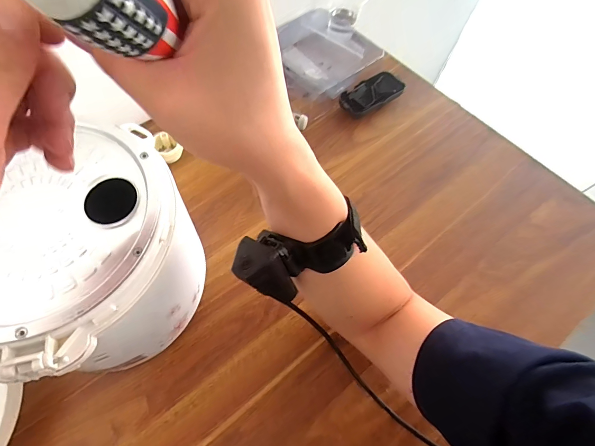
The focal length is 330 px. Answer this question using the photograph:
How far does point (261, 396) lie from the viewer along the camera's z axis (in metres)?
0.362

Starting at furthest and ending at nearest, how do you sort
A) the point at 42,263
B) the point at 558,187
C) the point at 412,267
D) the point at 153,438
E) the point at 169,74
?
the point at 558,187 > the point at 412,267 > the point at 153,438 > the point at 42,263 > the point at 169,74

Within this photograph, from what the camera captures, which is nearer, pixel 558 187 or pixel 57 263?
pixel 57 263

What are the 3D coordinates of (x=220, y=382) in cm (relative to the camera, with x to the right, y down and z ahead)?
(-8.7, 17.7, 36.4)

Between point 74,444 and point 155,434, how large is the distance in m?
0.083

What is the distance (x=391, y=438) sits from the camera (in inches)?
14.19

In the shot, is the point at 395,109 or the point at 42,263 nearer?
the point at 42,263

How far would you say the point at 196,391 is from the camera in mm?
359

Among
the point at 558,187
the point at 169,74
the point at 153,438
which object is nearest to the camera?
the point at 169,74

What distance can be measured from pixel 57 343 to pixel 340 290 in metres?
0.210

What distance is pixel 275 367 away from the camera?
1.236 ft

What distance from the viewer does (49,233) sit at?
234 mm

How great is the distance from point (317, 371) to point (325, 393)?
0.024 m

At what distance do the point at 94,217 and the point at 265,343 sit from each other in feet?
0.770

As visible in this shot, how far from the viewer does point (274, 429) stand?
0.350 meters

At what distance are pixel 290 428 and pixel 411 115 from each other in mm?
526

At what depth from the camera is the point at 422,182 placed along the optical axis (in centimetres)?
51.9

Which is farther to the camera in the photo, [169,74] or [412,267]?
[412,267]

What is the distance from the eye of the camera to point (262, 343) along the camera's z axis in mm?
386

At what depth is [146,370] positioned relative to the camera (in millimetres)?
363

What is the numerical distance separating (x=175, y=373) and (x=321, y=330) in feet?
0.566

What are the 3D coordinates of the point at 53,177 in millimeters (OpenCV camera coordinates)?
(-201, -37, 256)

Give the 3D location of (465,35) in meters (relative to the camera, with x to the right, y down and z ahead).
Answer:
(0.615, -0.696, 1.306)
